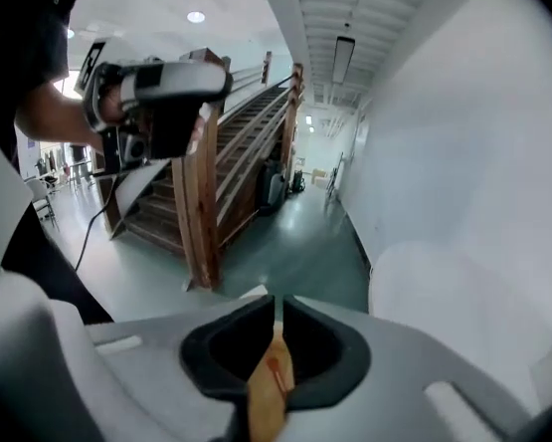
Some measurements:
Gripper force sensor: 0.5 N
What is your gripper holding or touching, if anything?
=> Your black gripper fingers seem to be holding a tan, wood-coloured object with a reddish mark on it.
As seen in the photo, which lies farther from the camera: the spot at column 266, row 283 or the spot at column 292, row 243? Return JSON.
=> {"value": "spot at column 292, row 243"}
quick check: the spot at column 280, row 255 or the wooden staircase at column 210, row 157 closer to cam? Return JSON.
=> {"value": "wooden staircase at column 210, row 157"}
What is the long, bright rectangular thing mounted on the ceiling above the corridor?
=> A light fixture
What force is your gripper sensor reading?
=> 0.5 N
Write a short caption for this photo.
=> A wrist-level view of a bright indoor space with a wooden staircase, a long white wall and a person holding a device.
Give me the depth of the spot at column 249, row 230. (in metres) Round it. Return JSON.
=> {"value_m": 1.9}
